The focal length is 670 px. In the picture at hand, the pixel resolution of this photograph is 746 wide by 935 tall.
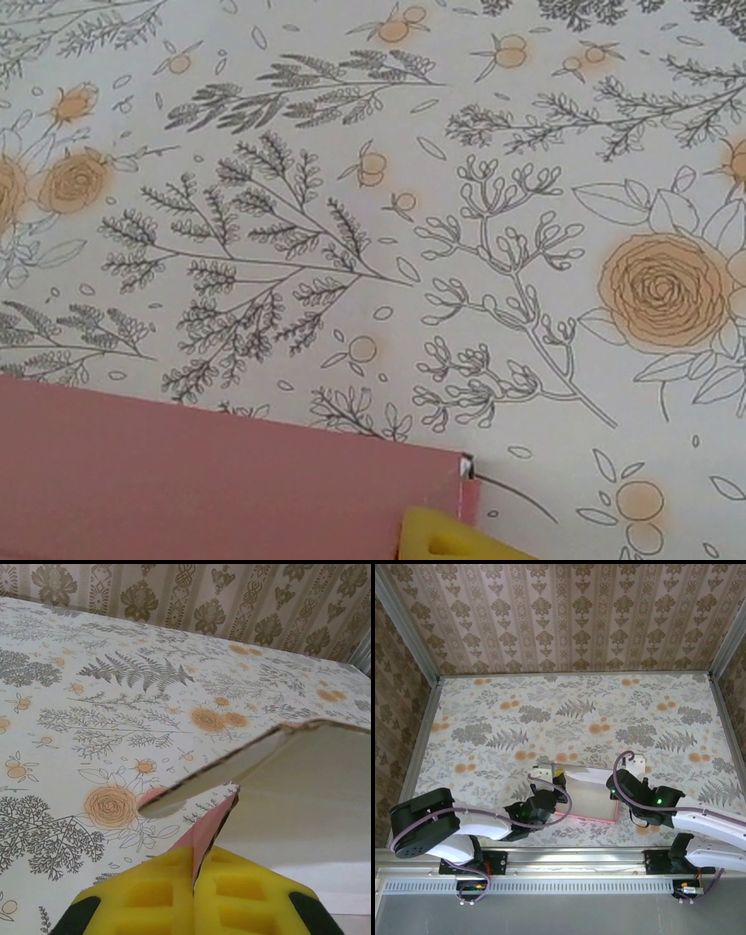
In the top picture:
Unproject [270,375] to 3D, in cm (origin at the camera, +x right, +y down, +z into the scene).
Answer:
(-3.4, 3.2, 22.0)

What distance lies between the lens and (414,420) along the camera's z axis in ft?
0.679

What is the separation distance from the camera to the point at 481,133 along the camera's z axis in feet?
0.791

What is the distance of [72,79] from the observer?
286mm

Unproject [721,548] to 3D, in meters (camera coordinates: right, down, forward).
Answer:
(0.095, 0.073, 0.179)

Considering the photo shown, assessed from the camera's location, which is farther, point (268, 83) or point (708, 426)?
point (268, 83)

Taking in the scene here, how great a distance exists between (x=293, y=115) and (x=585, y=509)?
0.173m

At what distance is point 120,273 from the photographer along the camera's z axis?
0.246 meters

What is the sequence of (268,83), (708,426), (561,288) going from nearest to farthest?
(708,426) < (561,288) < (268,83)

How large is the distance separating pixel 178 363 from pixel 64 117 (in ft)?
0.412

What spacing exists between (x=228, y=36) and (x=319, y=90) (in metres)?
0.051

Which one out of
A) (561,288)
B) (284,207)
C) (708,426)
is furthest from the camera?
(284,207)

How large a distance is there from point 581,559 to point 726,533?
40mm

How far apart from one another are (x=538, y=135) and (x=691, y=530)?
13.5 cm

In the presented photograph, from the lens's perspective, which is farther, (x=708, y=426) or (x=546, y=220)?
(x=546, y=220)

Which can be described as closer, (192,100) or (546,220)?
(546,220)

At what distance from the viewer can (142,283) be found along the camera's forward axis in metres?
0.243

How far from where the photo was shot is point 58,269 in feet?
0.824

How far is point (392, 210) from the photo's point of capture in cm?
23.5

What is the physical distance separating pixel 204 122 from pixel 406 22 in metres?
0.089

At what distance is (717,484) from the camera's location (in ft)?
0.606

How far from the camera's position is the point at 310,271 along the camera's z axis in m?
0.232

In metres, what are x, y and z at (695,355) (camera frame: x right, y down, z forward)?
(0.097, 0.023, 0.199)
